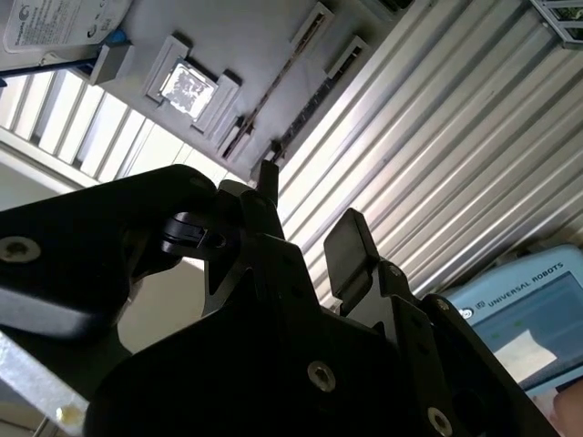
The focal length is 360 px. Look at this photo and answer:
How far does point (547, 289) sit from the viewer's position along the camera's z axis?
368 mm

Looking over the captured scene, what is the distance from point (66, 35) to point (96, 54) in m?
0.054

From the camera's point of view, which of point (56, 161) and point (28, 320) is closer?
point (28, 320)

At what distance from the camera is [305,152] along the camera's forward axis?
336mm

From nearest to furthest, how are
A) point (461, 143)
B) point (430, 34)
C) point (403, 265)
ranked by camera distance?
point (430, 34)
point (461, 143)
point (403, 265)

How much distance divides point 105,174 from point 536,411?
36.8 cm

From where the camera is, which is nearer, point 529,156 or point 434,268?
point 529,156

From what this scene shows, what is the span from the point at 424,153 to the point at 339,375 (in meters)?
0.308

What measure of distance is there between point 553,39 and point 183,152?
326mm

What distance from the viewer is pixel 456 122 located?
0.321m

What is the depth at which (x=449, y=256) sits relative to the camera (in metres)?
0.394

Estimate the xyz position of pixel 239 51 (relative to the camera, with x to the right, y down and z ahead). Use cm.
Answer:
(-4.1, -13.3, 28.7)

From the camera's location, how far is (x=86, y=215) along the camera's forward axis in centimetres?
7.7

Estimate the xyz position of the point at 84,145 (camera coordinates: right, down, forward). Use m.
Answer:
(-0.193, -0.068, 0.334)

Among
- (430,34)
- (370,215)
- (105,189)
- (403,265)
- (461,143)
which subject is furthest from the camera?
(403,265)

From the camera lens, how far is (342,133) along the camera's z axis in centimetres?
32.7

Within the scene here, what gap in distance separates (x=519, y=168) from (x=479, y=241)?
0.085 metres

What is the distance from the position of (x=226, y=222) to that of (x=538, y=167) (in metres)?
0.352

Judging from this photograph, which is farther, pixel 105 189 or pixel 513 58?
pixel 513 58

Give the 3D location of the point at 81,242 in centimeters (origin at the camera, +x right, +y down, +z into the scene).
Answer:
(-4.2, 0.5, 7.1)

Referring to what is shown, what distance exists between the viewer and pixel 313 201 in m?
0.363

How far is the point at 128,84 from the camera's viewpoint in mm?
300

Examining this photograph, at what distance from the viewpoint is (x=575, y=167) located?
0.340 meters
